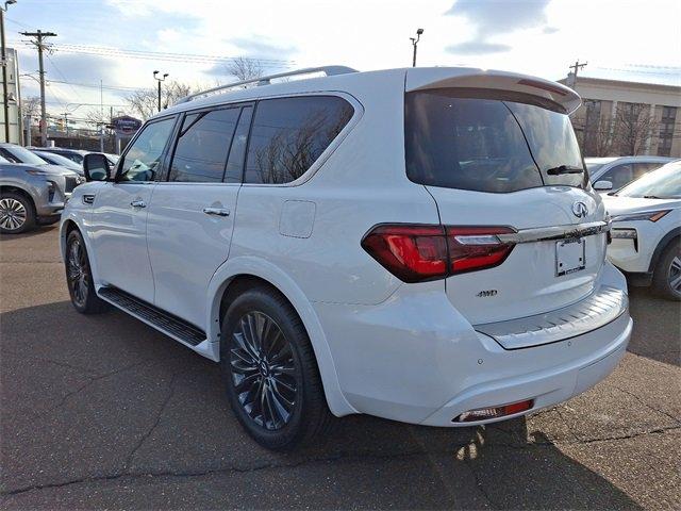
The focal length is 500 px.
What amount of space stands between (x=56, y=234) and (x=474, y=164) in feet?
32.4

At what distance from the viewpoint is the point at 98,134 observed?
77750mm

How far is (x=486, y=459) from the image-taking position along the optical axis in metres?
2.59

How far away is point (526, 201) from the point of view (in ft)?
7.13

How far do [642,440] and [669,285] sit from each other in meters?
3.37

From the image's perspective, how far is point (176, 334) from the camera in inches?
124

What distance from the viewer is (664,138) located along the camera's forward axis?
6372 centimetres

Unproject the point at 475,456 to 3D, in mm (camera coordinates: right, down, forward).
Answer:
(710, 1058, 2613)

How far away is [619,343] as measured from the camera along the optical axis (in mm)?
2471

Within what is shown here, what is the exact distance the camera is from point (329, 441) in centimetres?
272

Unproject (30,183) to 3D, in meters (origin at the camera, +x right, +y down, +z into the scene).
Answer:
(-6.05, -1.40, 9.66)

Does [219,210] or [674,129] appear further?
[674,129]

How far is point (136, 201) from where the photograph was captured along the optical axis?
360 centimetres

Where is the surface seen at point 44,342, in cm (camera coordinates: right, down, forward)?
(-243, 71, 405)

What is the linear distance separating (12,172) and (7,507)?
930 cm

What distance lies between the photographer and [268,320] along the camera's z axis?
251 centimetres

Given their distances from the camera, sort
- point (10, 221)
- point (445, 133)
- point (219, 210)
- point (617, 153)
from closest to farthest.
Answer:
point (445, 133) → point (219, 210) → point (10, 221) → point (617, 153)

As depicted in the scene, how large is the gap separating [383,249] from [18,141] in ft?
125

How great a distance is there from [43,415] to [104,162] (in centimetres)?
227

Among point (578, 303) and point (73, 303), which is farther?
point (73, 303)

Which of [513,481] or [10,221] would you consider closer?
[513,481]

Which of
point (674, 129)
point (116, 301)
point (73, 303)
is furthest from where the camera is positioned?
point (674, 129)

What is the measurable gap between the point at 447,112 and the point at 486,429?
71.0 inches
